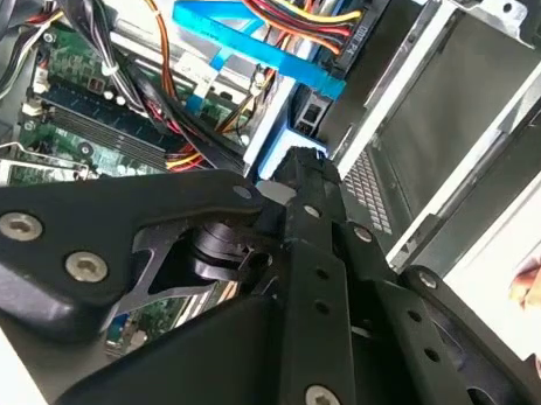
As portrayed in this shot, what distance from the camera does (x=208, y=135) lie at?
280mm

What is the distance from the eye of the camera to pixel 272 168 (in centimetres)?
20.7

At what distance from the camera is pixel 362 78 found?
0.612 ft

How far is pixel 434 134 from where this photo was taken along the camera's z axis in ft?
0.893

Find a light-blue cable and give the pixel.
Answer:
[256,43]

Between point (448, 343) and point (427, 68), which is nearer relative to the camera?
point (448, 343)

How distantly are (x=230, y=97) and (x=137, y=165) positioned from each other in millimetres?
92

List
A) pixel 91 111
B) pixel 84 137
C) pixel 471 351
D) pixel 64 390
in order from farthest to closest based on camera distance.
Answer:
pixel 84 137 → pixel 91 111 → pixel 471 351 → pixel 64 390

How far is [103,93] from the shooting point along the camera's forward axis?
330mm

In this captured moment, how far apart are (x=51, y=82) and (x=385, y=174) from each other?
0.782 feet

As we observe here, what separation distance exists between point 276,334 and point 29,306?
0.037m

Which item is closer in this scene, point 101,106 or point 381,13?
point 381,13

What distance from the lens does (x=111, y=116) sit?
1.070 ft

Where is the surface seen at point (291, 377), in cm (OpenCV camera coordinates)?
(0.3, 2.4, 6.4)

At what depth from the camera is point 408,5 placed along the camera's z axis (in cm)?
17.1

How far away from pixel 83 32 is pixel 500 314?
0.441 metres

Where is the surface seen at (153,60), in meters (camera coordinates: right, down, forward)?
(-0.083, -0.101, 0.331)

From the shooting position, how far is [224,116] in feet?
1.121
